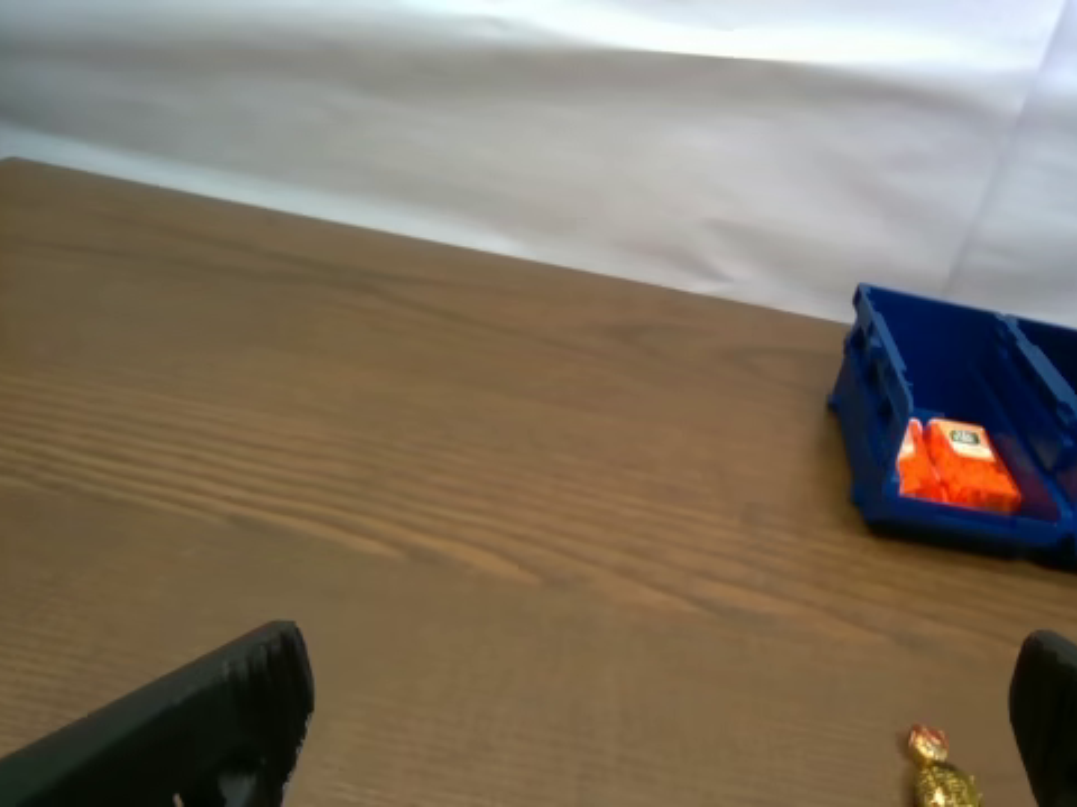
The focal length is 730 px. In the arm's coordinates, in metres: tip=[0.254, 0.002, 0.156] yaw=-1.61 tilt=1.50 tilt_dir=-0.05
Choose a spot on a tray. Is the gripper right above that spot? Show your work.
Tray: pixel (873, 427)
Spot straight below the gripper: below the image
Offset right in the image ≈ 0.131 m
Offset up in the image ≈ 0.279 m
Image right, in the arm's axes = (cos(yaw), sin(yaw)) = (cos(-1.61), sin(-1.61)) = (-0.039, -0.999)
Image up, in the arm's axes = (-sin(yaw), cos(yaw)) = (0.999, -0.039)
Move = offset right × image right + offset up × image up = 0.131 × (-0.039, -0.999) + 0.279 × (0.999, -0.039) = (0.274, -0.142) m
Goal = tip + move = (0.254, 0.002) + (0.274, -0.142) = (0.528, -0.140) m
Distance to move = √(0.274² + (-0.142)²) = 0.309 m
Lined up (within 0.02 m)? 0.309 ≥ 0.02, so no
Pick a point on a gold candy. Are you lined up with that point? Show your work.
Gold candy: pixel (939, 772)
Spot straight below the gripper: below the image
Offset right in the image ≈ 0.135 m
Offset up in the image ≈ 0.104 m
Image right, in the arm's axes = (cos(yaw), sin(yaw)) = (cos(-1.61), sin(-1.61)) = (-0.039, -0.999)
Image up, in the arm's axes = (-sin(yaw), cos(yaw)) = (0.999, -0.039)
Move = offset right × image right + offset up × image up = 0.135 × (-0.039, -0.999) + 0.104 × (0.999, -0.039) = (0.099, -0.139) m
Goal = tip + move = (0.254, 0.002) + (0.099, -0.139) = (0.353, -0.137) m
Distance to move = √(0.099² + (-0.139)²) = 0.171 m
Lined up (within 0.02 m)? 0.171 ≥ 0.02, so no
